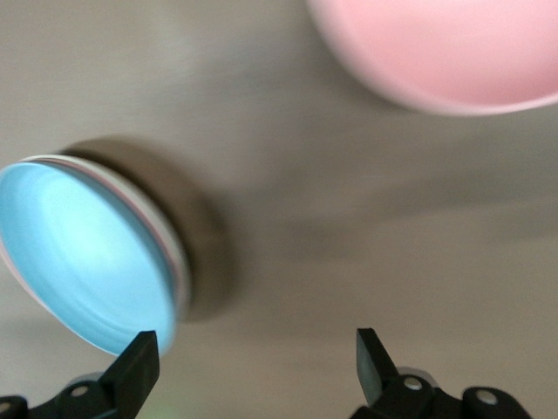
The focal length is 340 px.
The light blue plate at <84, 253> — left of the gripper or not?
Yes
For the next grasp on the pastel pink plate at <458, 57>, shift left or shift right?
Hmm, right.
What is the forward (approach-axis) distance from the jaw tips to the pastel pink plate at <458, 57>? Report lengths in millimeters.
9 mm along the approach axis.
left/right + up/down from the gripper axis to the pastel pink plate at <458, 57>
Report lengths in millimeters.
Go 95 mm to the right and 132 mm up.
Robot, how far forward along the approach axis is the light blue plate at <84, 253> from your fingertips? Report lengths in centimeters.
14.6 cm or so.
